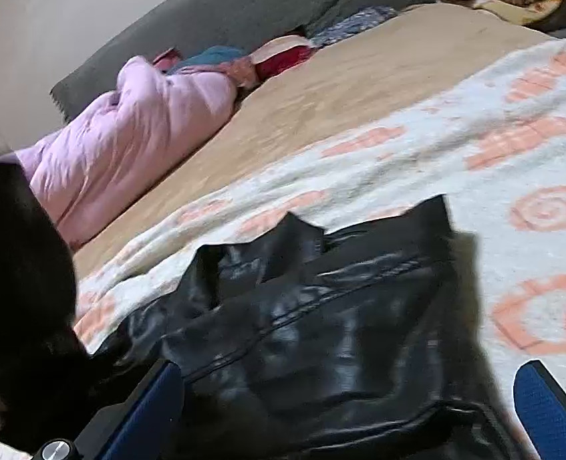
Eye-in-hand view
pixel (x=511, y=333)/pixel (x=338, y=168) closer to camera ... pixel (x=511, y=333)
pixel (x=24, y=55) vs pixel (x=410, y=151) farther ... pixel (x=24, y=55)
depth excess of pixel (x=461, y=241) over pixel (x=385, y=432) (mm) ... 125
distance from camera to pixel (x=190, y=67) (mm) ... 1389
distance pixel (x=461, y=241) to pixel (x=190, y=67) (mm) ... 1320
